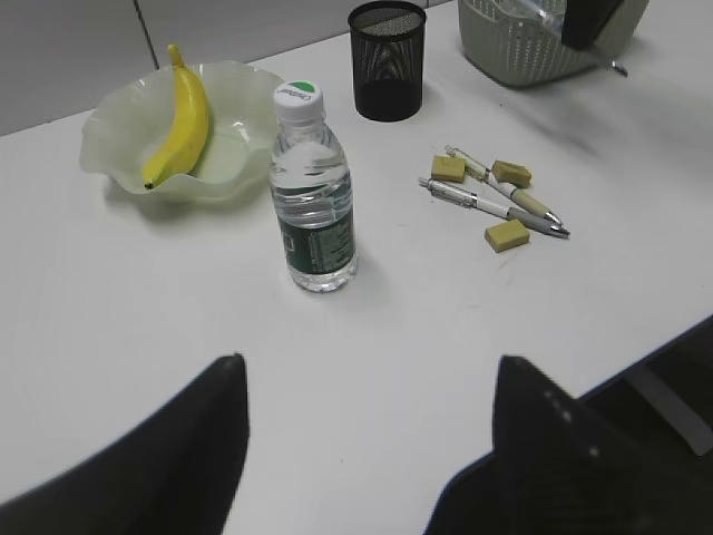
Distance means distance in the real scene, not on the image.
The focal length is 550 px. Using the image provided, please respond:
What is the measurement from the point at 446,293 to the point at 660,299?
16.5 cm

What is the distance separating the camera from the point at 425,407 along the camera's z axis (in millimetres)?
379

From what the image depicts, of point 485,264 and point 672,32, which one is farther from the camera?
point 672,32

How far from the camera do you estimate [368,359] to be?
1.334ft

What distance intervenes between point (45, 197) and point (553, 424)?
58.0cm

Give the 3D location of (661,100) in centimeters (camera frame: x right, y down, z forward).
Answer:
(33.6, -16.1, 61.1)

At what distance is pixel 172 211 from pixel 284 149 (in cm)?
21.3

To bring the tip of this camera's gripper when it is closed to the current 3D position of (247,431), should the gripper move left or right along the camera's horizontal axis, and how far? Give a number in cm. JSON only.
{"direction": "left", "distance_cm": 2.7}

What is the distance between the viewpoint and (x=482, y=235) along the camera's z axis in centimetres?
48.6

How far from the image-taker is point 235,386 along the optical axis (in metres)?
0.11

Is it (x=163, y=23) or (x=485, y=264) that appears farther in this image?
(x=163, y=23)

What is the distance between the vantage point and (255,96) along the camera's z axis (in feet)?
1.96

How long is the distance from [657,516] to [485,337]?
358 millimetres

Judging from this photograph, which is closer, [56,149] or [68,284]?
[68,284]

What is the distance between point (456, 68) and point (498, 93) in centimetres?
7.2

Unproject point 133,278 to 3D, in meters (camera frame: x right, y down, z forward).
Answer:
(-0.192, 0.027, 0.472)

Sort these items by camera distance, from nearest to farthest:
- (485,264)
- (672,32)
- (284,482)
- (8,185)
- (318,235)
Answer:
(284,482)
(318,235)
(485,264)
(8,185)
(672,32)

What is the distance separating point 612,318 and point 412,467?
0.19 meters

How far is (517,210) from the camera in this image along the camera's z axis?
49.4cm

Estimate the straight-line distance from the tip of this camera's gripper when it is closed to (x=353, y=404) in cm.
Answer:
27.4

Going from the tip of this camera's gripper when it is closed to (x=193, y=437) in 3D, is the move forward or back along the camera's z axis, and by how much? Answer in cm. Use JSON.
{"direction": "back", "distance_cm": 3.3}

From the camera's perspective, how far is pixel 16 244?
0.51 m

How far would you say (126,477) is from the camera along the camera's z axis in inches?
2.88

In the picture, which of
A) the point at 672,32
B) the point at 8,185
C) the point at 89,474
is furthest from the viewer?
the point at 672,32

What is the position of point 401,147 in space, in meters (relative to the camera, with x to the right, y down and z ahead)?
(0.047, -0.104, 0.578)

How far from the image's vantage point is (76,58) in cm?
61.7

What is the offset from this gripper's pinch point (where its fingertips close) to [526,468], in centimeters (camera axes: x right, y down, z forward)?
(2.8, 0.5, -2.1)
